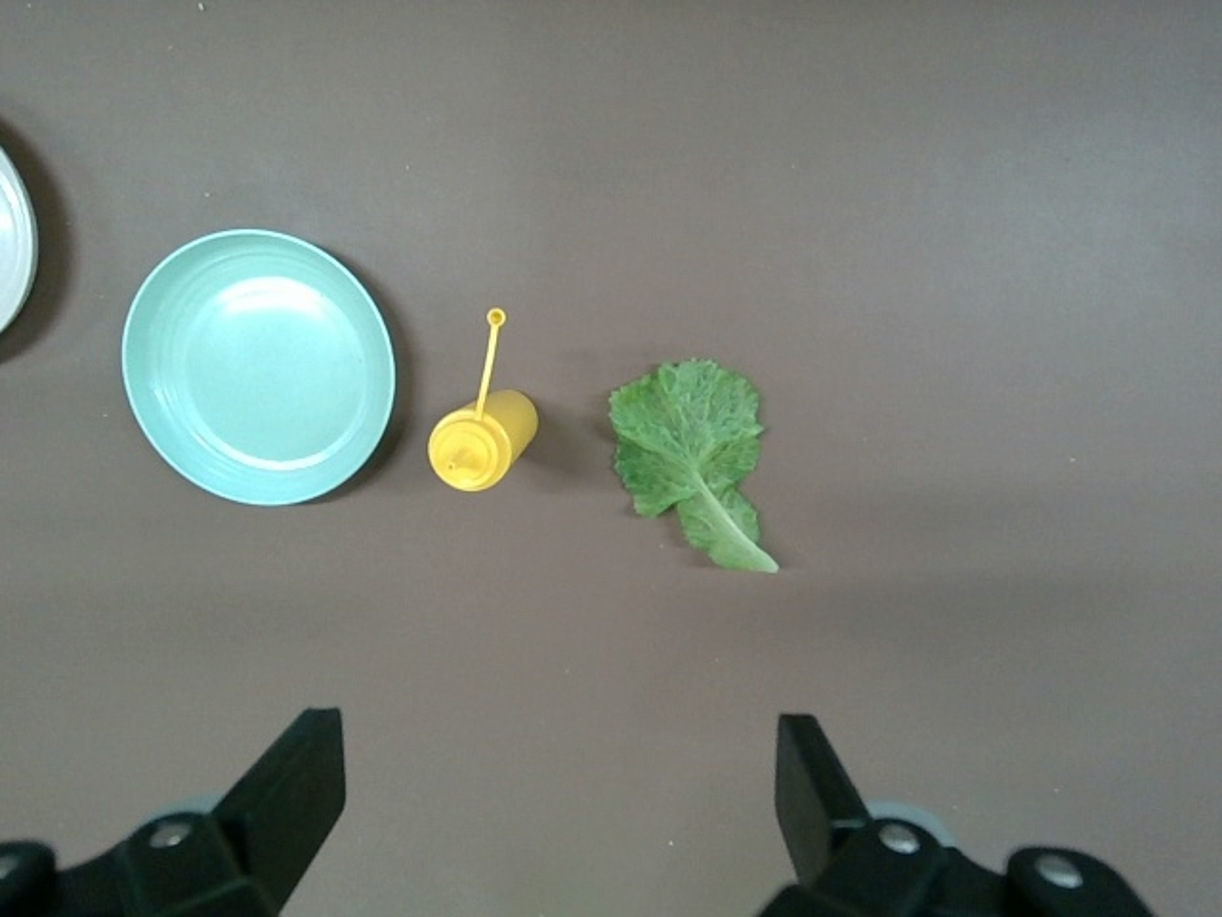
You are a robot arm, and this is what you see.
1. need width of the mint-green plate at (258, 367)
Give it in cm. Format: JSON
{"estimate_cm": 20.0}
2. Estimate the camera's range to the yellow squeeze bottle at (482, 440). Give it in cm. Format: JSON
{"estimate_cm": 41.1}
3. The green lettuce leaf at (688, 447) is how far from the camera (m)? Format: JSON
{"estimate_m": 0.542}
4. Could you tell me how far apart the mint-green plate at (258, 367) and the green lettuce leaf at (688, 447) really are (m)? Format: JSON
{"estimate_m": 0.326}
